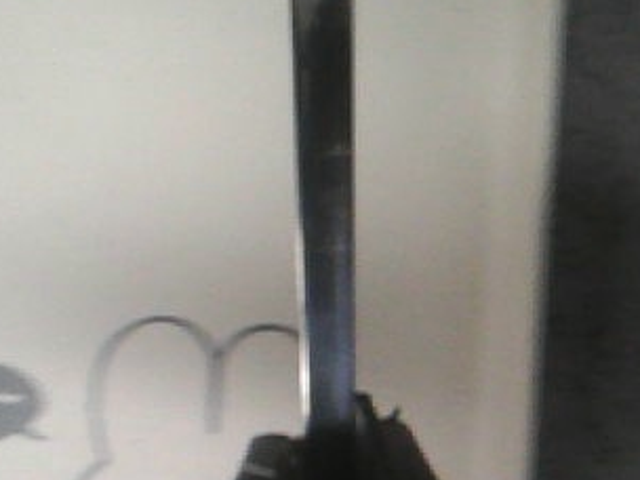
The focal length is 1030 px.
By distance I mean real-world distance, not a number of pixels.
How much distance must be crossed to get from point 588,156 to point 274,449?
0.429 feet

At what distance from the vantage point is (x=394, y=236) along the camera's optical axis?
0.214m

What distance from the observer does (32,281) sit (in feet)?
0.689

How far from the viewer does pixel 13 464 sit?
0.212 metres

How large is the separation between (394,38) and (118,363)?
0.087m

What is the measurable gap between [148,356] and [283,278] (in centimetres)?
3.2

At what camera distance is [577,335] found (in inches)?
8.63

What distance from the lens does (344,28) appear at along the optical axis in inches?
3.56

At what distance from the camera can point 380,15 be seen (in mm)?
211

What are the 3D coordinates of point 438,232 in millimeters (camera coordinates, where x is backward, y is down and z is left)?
(-215, -2, -25)

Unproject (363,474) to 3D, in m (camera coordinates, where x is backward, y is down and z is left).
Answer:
(-0.102, 0.023, -0.004)

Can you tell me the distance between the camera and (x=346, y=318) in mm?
103

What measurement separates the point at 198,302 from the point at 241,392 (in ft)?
0.068

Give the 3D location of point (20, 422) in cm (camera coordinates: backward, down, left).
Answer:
(-21.2, 3.7, 6.1)

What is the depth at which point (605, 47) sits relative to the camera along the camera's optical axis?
8.50 inches

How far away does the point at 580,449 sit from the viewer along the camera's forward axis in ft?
0.724

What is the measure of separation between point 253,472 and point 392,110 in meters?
0.124

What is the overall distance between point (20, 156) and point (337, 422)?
0.125m
